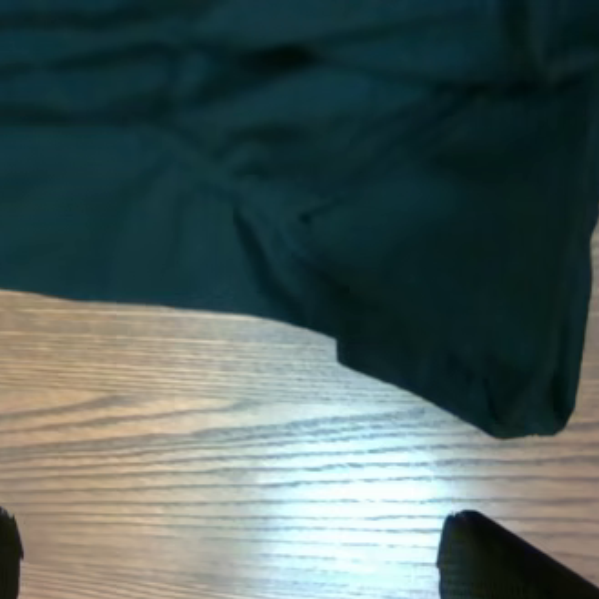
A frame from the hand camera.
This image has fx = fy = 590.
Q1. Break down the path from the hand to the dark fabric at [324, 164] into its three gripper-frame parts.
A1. 40 millimeters to the right, then 29 millimeters up, then 188 millimeters forward.

